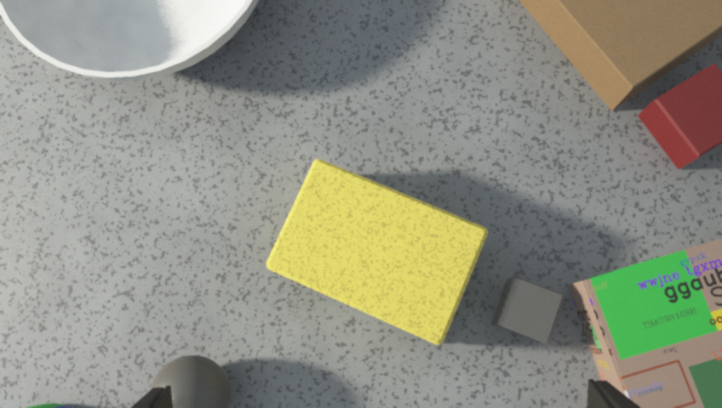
the block seen at (688, 117) forward separation from fingertips along the tool axis (inches): 7.9
claw alignment to the block seen at (688, 117) (inches; use signs: + is right and up): [+6.6, +2.2]
the ball seen at (195, 382) forward offset from the fingertips along the tool axis (inches): 6.0
sensor-to-block seen at (527, 309) distance (inches): 12.6
forward gap from the fingertips along the tool axis to the sponge seen at (378, 250) (inches): 6.8
required lateral move for the ball seen at (195, 382): left
the spot at pixel (236, 69) lateral side vs the fingertips: left
TCP to the spot at pixel (236, 69) along tool axis (inches): 10.2
